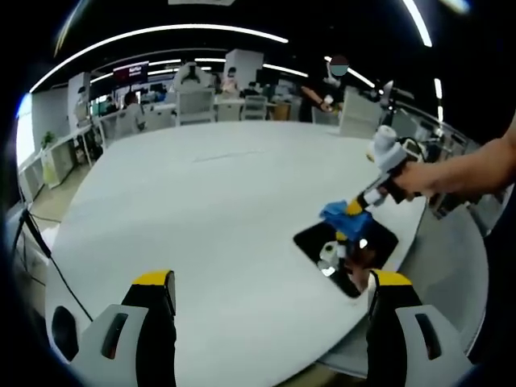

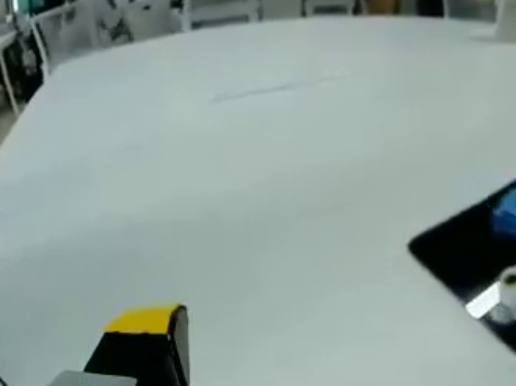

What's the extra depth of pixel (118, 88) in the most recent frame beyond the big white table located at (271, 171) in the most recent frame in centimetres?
About 27.7 cm
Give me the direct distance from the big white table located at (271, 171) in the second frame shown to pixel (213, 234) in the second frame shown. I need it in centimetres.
About 11.3 cm
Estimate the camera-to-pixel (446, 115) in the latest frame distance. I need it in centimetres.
About 47.4 cm
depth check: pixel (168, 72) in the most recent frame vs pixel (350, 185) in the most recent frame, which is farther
Pixel (168, 72) in the most recent frame
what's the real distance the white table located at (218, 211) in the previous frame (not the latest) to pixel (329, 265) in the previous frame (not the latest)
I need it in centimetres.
About 24.0 cm
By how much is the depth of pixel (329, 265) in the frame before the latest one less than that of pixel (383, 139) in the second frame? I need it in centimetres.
17.5 cm
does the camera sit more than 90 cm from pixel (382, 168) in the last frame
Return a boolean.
False
